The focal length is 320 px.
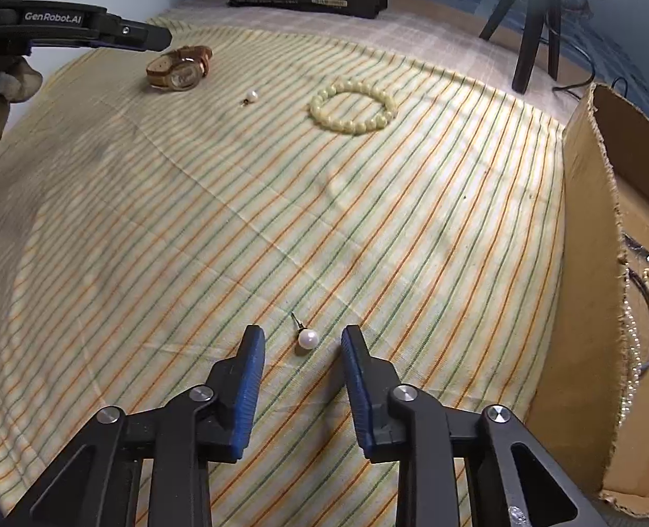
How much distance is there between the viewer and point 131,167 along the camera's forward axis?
178 mm

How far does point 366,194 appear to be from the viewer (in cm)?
16.3

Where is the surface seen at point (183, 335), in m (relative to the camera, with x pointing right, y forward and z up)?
(-0.064, 0.130, -0.033)

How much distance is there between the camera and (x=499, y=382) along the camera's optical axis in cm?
11.7

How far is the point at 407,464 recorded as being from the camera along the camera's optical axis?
5.8cm

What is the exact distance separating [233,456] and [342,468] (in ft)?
0.20

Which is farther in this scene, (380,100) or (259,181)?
(380,100)

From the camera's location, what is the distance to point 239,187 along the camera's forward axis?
16.7cm

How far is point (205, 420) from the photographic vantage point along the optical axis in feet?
0.23

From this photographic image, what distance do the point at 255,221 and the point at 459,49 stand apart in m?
0.29

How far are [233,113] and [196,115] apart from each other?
0.098 ft

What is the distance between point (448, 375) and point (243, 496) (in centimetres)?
9.9

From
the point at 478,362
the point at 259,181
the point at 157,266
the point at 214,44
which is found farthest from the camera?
the point at 214,44

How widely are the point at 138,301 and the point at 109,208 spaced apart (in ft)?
0.24

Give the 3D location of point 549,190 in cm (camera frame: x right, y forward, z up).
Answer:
(15.0, 16.5, 4.6)

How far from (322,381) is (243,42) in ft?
1.04

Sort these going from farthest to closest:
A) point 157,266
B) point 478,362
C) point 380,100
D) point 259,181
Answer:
point 380,100, point 259,181, point 157,266, point 478,362

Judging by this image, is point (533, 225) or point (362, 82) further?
point (362, 82)

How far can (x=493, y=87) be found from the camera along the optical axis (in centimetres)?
20.8

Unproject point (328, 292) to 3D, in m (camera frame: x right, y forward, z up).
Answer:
(0.002, 0.138, -0.013)

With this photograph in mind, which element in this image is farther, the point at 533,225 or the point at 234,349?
the point at 533,225

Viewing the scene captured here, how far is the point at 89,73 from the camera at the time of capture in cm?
25.7

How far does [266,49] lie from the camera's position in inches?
9.63
